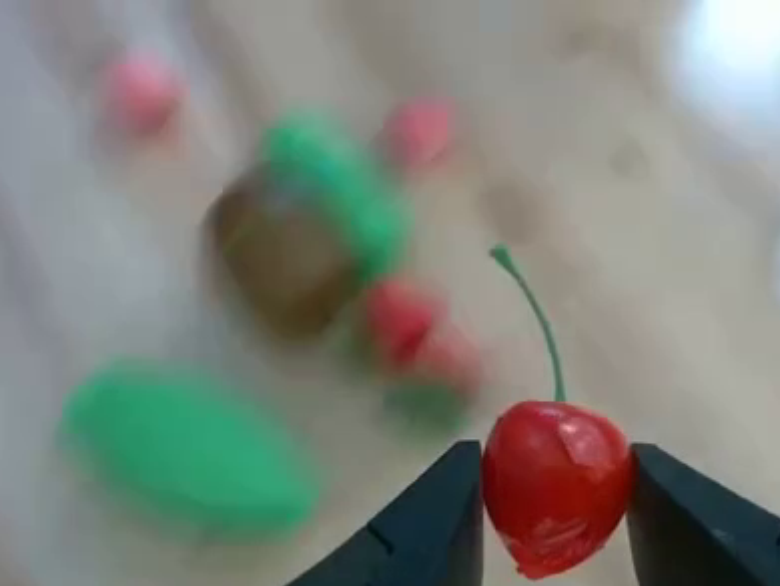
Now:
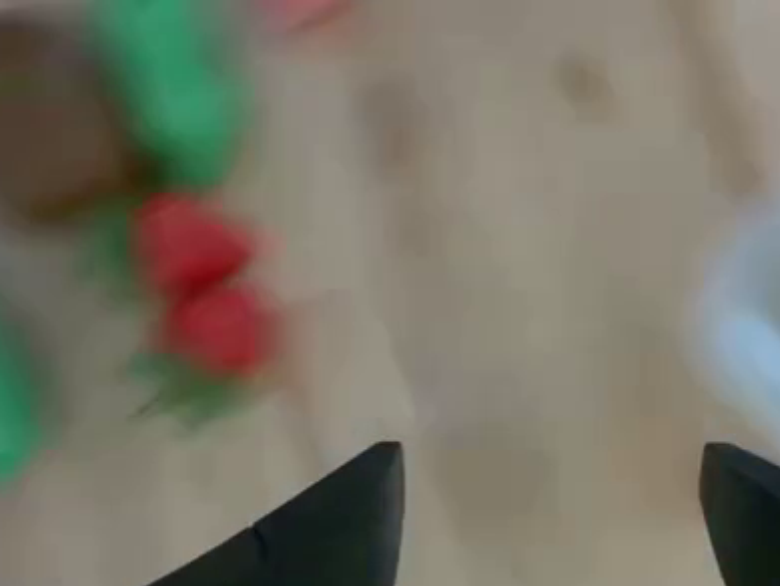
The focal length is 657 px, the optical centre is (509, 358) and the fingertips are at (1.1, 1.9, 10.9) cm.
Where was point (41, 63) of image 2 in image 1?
[280, 204]
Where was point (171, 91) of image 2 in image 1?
[363, 210]
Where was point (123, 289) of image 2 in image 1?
[358, 369]
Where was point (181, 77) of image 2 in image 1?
[361, 196]
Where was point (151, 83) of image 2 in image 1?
[348, 207]
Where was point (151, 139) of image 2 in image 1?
[355, 248]
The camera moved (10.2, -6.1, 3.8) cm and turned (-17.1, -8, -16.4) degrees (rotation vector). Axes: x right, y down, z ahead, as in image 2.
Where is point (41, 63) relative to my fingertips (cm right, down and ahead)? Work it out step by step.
In image 1: (280, 204)
Lens distortion: small
With the camera's turn undone = (280, 204) rotated by (17.1, 8, 16.4) degrees = (441, -68)
Shift in x = 441 - 41 = 400 px
Pixels from centre = 441 - 509 = -68 px
Depth = (focal length · move right - pixels from centre · move ahead) / shift = (657 · 10.2 - (-68) · 3.8) / 400 = (6701.4 - (-258.4)) / 400 = 6959.8 / 400 = 17.4 cm
Right of the camera ≈ -12.6 cm
Down from the camera ≈ -7.9 cm
Offset = (right, down, depth) - fingertips = (-12.6, -7.9, 17.4) - (1.1, 1.9, 10.9) = (-13.7, -9.8, 6.5) cm
If I closed now, would that point be between the fingertips? no
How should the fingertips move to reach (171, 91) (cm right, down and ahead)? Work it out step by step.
In image 1: (363, 210)
Lens distortion: small
With the camera's turn undone = (363, 210) rotated by (17.1, 8, 16.4) degrees = (527, -39)
Shift in x = 527 - 171 = 356 px
Pixels from centre = 527 - 509 = 18 px
Depth = (focal length · move right - pixels from centre · move ahead) / shift = (657 · 10.2 - 18 · 3.8) / 356 = (6701.4 - 68.4) / 356 = 6633 / 356 = 18.6 cm
Right of the camera ≈ -9.7 cm
Down from the camera ≈ -7.7 cm
Offset = (right, down, depth) - fingertips = (-9.7, -7.7, 18.6) - (1.1, 1.9, 10.9) = (-10.8, -9.6, 7.7) cm
If I closed now, would that point be between the fingertips? no
